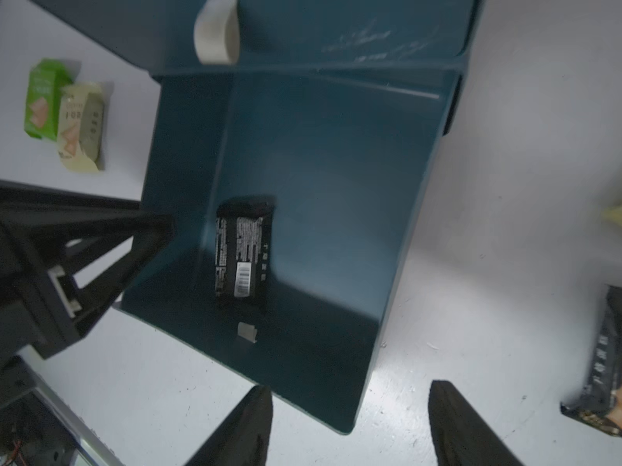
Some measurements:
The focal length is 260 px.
Q: Give the depth of the desk @ (487, 202) relative to the camera.
A: about 172 mm
Q: what is distance between the drawer @ (345, 181) and the desk @ (487, 202)
A: about 97 mm
Q: whats closer to the camera point (20, 76) or point (167, 174)
A: point (167, 174)
